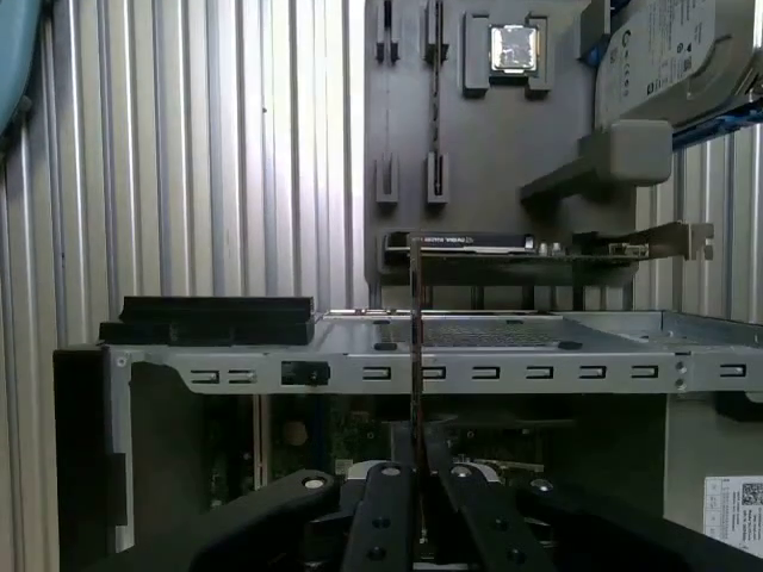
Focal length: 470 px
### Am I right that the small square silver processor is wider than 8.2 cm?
No.

